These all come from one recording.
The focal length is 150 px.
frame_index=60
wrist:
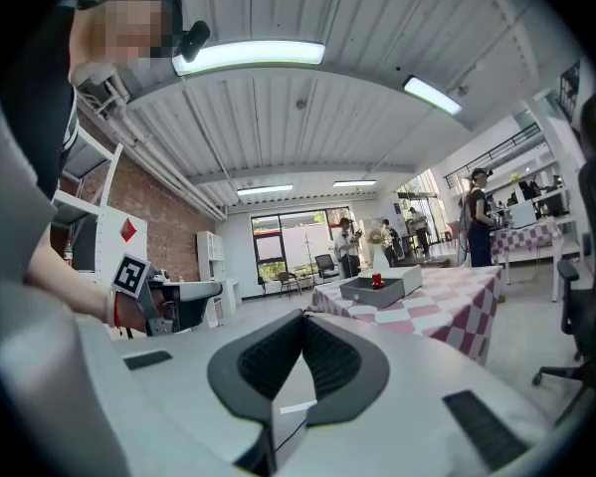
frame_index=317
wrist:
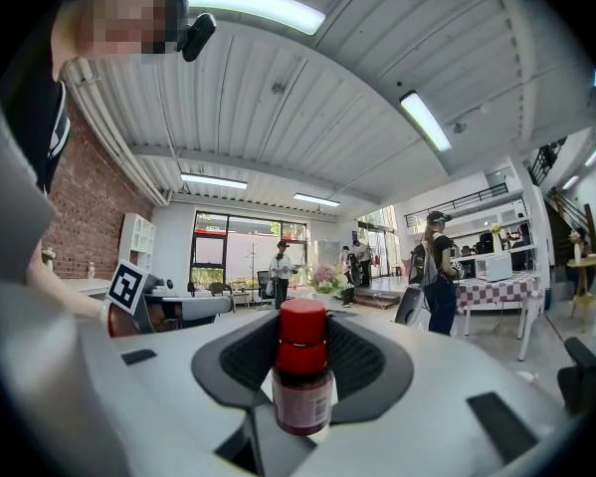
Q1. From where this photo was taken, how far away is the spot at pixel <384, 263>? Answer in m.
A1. 5.50 m

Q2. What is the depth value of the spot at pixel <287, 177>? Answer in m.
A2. 2.75 m

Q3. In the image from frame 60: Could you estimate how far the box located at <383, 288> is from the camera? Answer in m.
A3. 0.45 m

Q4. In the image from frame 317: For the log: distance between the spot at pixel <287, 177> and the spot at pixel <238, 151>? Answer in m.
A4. 0.99 m

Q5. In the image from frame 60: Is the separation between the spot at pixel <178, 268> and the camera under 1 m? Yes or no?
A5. no

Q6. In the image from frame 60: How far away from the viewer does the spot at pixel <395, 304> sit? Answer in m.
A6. 0.41 m

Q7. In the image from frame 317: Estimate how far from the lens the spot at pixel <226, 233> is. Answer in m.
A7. 4.15 m

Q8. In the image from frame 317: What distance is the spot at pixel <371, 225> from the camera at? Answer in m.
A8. 5.50 m

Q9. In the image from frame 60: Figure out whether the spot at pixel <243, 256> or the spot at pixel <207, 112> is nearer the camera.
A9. the spot at pixel <207, 112>

